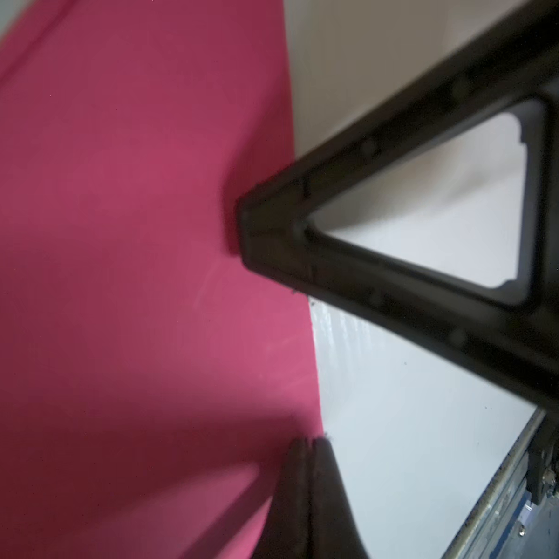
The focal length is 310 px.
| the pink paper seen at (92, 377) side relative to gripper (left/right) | left |
